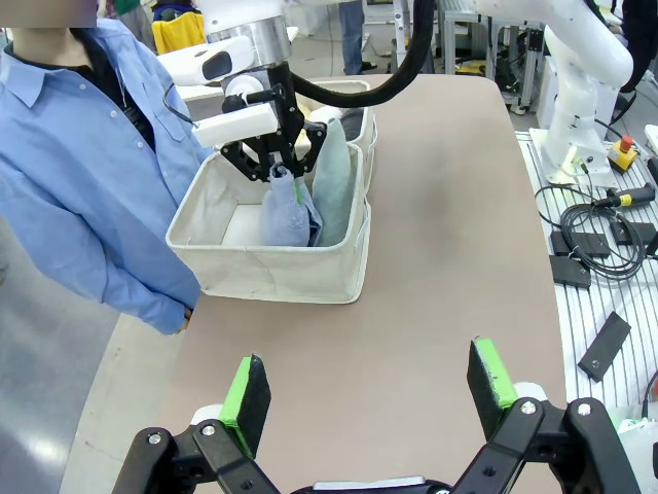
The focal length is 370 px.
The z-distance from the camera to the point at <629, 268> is 634 mm.
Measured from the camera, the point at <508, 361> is 474 mm away.
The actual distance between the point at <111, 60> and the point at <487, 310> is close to 775 mm.
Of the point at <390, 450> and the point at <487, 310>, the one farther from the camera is the point at <487, 310>.
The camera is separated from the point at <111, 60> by 537 mm.
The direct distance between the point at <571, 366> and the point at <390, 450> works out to 406 mm.
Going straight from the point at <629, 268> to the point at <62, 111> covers 1143 mm.
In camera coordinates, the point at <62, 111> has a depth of 463 mm.
